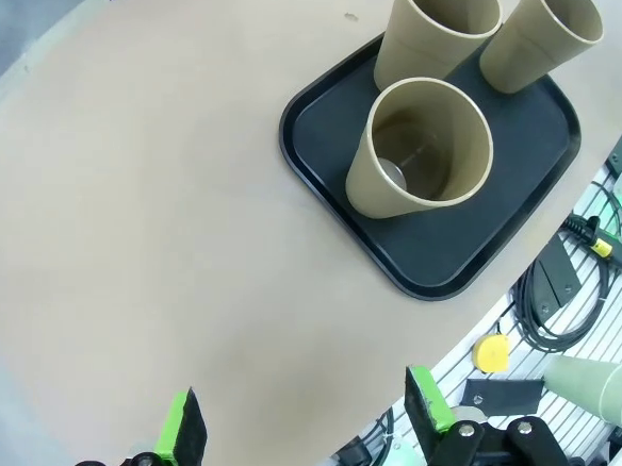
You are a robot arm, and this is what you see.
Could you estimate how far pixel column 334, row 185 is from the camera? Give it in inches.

approx. 14.6 in

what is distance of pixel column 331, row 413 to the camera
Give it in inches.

approx. 14.2 in

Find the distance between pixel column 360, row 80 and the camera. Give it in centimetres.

approx. 37.9 cm

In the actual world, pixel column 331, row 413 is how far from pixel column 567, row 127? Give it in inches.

approx. 17.5 in

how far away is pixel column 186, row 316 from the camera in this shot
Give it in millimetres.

approx. 355 mm

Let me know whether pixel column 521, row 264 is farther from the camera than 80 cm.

no

